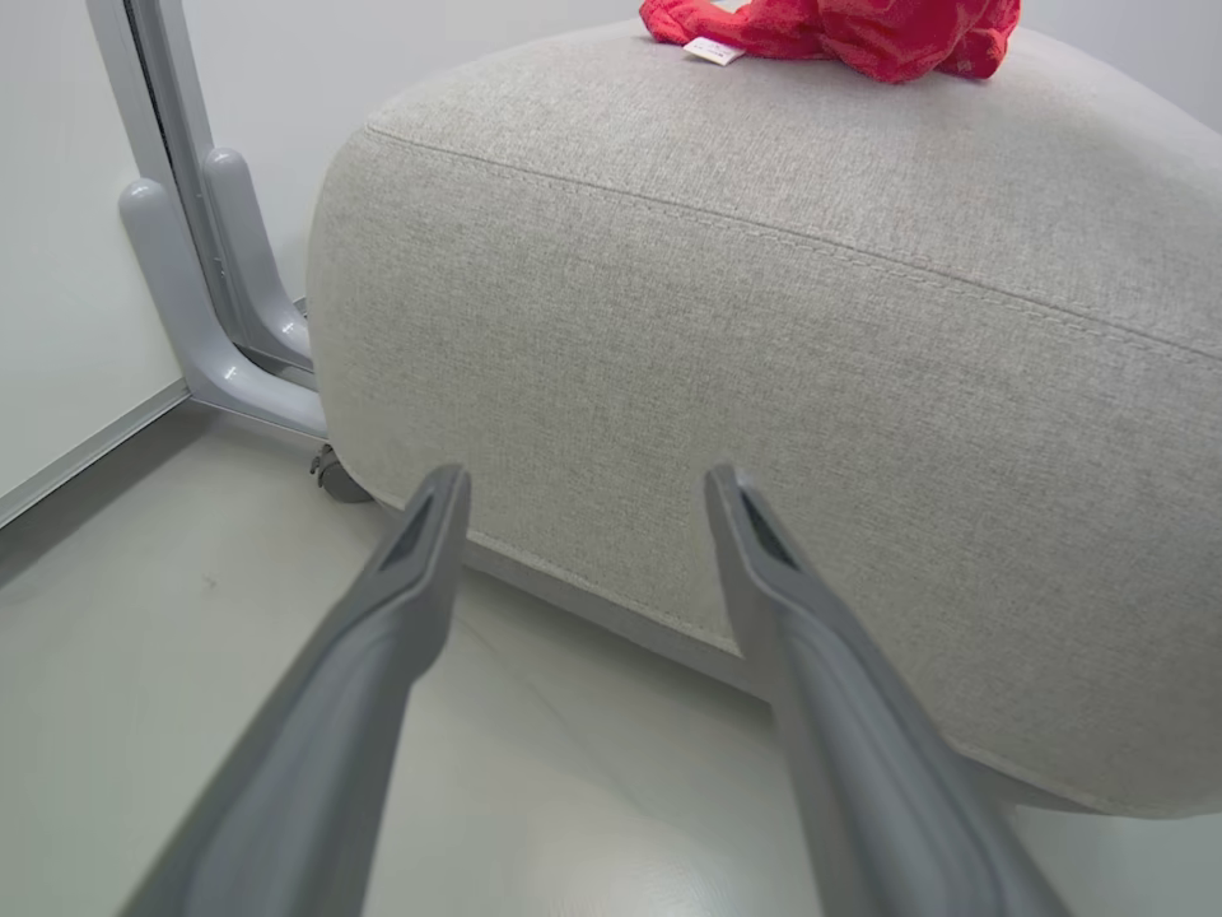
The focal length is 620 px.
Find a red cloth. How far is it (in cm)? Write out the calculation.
Location: (899, 40)
Opposite edges: (662, 41), (1006, 41)
Apparent size = 1006 - 662 = 344 px
Real size ≈ 18.0 cm
Depth = focal length * real size / apparent size = 620 * 18.0 / 344 = 32.4 cm
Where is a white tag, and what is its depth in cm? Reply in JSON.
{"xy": [707, 49], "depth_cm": 33.0}
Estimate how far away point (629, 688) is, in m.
0.446
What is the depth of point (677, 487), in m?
0.285
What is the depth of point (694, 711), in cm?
43.6
